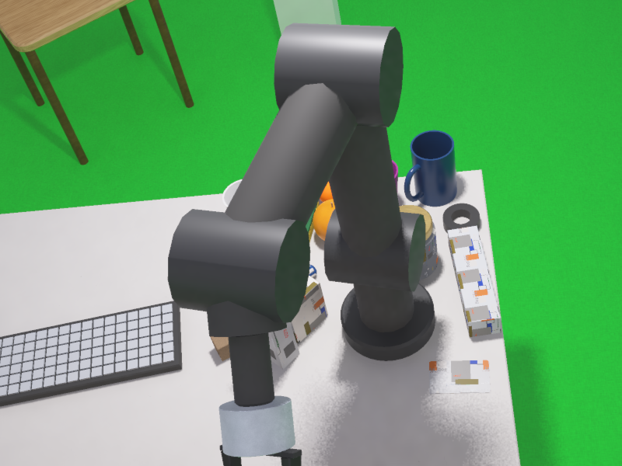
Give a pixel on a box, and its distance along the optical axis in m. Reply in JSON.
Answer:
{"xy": [473, 282], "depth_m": 1.348}

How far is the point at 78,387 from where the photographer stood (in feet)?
4.517

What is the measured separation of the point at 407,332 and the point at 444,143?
0.352m

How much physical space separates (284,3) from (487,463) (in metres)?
1.777

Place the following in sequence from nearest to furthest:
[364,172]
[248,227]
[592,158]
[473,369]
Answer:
[248,227] < [364,172] < [473,369] < [592,158]

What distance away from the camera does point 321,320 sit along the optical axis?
54.79 inches

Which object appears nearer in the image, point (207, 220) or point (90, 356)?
point (207, 220)

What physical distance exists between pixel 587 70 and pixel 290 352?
67.23 inches

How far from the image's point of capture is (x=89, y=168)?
2741mm

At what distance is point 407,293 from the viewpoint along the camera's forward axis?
1.279 meters

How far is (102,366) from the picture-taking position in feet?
4.559

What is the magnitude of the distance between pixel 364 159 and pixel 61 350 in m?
0.652

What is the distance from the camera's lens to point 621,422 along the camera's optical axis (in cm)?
190.8

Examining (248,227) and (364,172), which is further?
(364,172)

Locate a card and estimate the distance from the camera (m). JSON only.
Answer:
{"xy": [459, 377], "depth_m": 1.288}

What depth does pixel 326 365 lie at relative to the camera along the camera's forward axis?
1.340 meters

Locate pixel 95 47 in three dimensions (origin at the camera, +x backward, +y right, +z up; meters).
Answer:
(-3.168, -0.764, 0.657)

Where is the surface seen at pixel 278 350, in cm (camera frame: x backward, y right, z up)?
(-131.3, -4.7, -17.3)

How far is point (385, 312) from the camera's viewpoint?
128.3cm
